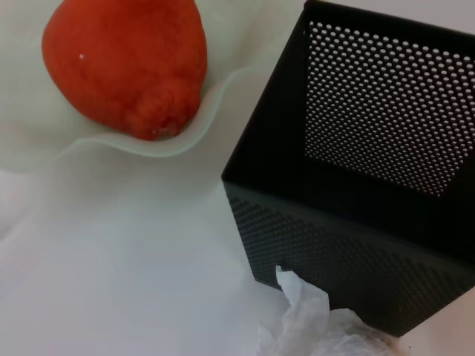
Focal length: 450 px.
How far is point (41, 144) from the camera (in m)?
0.27
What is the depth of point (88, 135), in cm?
25.8
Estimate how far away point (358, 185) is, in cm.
22.8
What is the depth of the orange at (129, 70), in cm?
22.8
